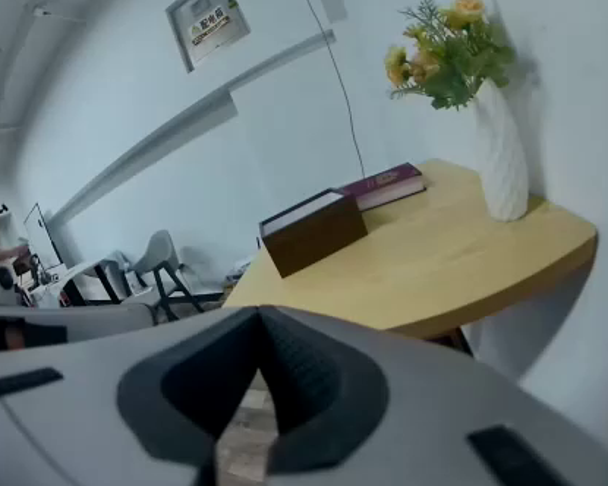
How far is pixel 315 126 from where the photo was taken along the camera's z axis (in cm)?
108.4

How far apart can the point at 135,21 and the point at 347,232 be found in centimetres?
206.1

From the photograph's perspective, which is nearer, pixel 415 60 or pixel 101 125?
pixel 415 60

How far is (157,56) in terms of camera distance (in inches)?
36.27

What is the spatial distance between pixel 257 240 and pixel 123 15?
2155mm

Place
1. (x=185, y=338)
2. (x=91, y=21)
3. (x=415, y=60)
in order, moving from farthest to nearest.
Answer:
(x=91, y=21) > (x=415, y=60) > (x=185, y=338)

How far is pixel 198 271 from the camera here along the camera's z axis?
1.83 metres

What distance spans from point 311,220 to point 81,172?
2.52 meters

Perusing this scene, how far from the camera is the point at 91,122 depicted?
1188mm

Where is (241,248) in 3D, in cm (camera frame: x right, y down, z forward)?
(-47.3, 4.8, 163.6)

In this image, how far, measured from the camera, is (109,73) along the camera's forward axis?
0.98 m

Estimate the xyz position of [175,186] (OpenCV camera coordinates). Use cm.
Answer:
(-99.2, -41.3, 146.7)

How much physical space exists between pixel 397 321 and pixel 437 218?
0.803ft

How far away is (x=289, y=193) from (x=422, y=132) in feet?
2.58

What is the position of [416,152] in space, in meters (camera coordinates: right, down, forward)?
(0.498, -0.362, 0.872)

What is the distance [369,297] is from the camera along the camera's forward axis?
1.039ft

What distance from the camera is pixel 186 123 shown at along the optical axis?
3.989 ft

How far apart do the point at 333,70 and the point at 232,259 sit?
148.2 centimetres

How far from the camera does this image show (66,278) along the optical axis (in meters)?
1.24

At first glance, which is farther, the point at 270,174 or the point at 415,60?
the point at 270,174

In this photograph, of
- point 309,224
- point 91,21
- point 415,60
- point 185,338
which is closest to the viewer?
point 185,338

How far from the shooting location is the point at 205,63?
36.20 inches

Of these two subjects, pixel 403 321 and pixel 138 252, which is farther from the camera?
pixel 138 252
